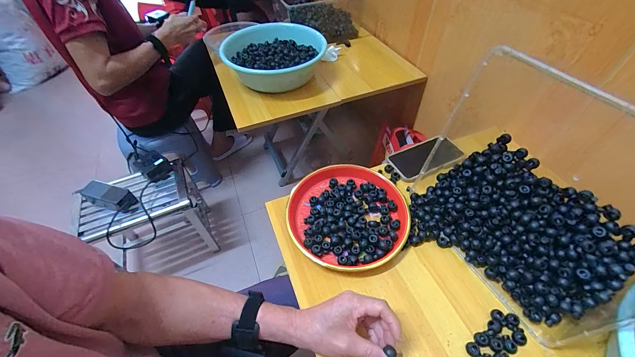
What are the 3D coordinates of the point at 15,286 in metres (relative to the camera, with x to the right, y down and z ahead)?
(-0.224, 0.080, 0.201)

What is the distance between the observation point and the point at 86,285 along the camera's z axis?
0.258 metres

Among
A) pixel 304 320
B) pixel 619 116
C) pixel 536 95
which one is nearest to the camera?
pixel 304 320

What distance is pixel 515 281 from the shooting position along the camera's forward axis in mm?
404

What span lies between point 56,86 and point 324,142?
4.015ft

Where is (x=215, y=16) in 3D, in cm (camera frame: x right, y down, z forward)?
(-52.5, -83.1, 138.7)

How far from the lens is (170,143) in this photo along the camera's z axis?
2.978 ft

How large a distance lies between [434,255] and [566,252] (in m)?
0.175

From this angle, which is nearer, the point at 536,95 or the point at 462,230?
the point at 462,230

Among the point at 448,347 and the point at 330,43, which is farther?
the point at 330,43

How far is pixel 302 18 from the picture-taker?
0.866 metres

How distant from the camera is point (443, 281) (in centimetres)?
43.0

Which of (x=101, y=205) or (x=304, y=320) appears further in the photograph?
(x=101, y=205)

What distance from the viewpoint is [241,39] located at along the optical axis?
755 millimetres

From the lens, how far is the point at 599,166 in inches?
18.62

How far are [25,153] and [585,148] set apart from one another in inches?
69.57

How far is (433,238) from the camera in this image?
47.7cm

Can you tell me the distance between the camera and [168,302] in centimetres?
34.0

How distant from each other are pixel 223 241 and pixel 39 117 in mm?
1017

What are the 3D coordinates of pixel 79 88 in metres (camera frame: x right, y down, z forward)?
(-1.071, -0.405, 1.217)

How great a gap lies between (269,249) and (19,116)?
1.223 m

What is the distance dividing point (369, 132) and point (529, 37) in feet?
1.981

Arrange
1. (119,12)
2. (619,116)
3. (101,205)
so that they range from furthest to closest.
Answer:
(101,205) → (119,12) → (619,116)
